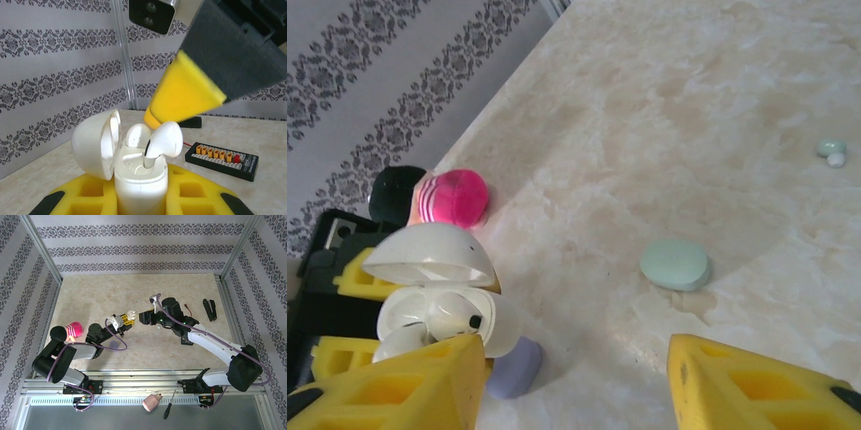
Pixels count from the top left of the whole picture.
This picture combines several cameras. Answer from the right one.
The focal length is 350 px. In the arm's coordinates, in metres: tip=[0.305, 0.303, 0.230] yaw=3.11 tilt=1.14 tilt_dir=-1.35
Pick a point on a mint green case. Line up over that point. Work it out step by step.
Mint green case: pixel (673, 263)
Where the gripper would land: (721, 425)
Error right in the picture ~ -0.007 m
Error up in the picture ~ 0.119 m
Picture right, in the arm's axes = (cos(yaw), sin(yaw)) = (cos(3.11), sin(3.11)) = (-1.000, 0.032)
Picture up, in the arm's axes = (-sin(yaw), cos(yaw)) = (-0.032, -1.000)
Move = error right * picture right + error up * picture up = -0.007 * (-1.000, 0.032) + 0.119 * (-0.032, -1.000) = (0.003, -0.119) m
Target = tip + move = (0.305, 0.303) + (0.003, -0.119) = (0.308, 0.184) m
Distance to move = sqrt(0.003**2 + (-0.119)**2) = 0.119 m
Already lined up (within 0.02 m)? 0.119 >= 0.02, so no
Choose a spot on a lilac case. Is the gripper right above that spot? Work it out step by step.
Lilac case: pixel (512, 366)
Where the gripper would land: (721, 425)
Error right in the picture ~ -0.168 m
Error up in the picture ~ 0.054 m
Picture right, in the arm's axes = (cos(yaw), sin(yaw)) = (cos(3.11), sin(3.11)) = (-1.000, 0.032)
Picture up, in the arm's axes = (-sin(yaw), cos(yaw)) = (-0.032, -1.000)
Move = error right * picture right + error up * picture up = -0.168 * (-1.000, 0.032) + 0.054 * (-0.032, -1.000) = (0.166, -0.059) m
Target = tip + move = (0.305, 0.303) + (0.166, -0.059) = (0.471, 0.244) m
Distance to move = sqrt(0.166**2 + (-0.059)**2) = 0.176 m
Lined up (within 0.02 m)? 0.176 >= 0.02, so no
